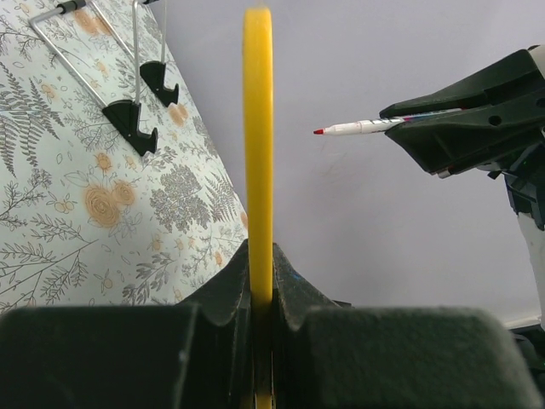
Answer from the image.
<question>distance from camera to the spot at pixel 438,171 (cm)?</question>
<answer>29.7 centimeters</answer>
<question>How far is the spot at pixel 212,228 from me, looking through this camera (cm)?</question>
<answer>52.7 centimeters</answer>
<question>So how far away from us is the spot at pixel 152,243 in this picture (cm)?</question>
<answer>37.6 centimeters</answer>
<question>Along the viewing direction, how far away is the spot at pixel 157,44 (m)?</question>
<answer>0.607 meters</answer>
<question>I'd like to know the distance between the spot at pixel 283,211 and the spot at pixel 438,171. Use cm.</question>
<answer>44.3 centimeters</answer>
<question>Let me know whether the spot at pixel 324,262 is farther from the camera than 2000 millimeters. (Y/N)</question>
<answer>N</answer>
